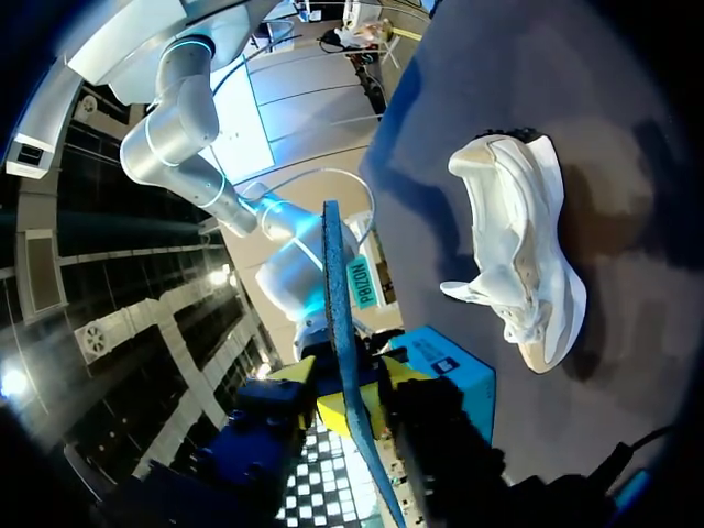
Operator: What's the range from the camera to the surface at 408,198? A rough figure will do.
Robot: ~586 millimetres
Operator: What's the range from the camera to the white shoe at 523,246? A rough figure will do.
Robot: ~151 millimetres
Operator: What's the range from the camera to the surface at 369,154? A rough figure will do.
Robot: ~756 millimetres
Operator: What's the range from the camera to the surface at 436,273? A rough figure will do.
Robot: ~565 millimetres
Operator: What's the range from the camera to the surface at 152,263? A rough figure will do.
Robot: ~3612 millimetres
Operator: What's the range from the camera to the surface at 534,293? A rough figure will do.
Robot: ~160 millimetres
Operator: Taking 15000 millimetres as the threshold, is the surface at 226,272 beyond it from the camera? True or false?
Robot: false
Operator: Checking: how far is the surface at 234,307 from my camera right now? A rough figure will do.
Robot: ~6478 millimetres
